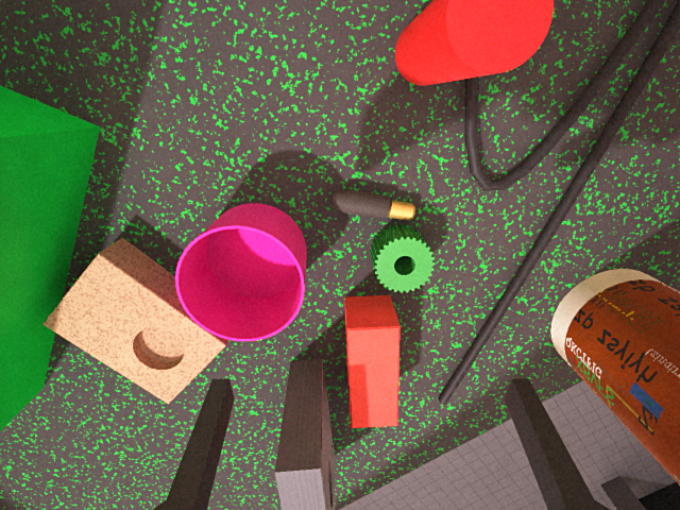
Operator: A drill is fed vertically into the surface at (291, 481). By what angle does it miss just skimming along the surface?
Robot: 90 deg.
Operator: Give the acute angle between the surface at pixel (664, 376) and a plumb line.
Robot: 0 deg.
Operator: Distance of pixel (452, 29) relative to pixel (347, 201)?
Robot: 10.0 centimeters.
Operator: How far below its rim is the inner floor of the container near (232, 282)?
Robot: 3.9 centimeters.
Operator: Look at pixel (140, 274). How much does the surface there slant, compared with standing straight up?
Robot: 0 deg.
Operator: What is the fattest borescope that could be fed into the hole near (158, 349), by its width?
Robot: 2.7 centimeters.
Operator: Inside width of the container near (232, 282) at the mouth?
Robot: 5.4 centimeters.
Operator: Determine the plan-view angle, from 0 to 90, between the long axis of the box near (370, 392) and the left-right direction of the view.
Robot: 88 deg.
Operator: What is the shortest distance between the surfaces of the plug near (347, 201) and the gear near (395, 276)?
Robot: 0.4 centimeters.
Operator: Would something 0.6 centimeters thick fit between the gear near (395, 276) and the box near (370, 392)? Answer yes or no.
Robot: Yes.
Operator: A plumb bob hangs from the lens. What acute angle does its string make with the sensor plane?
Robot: 69 deg.
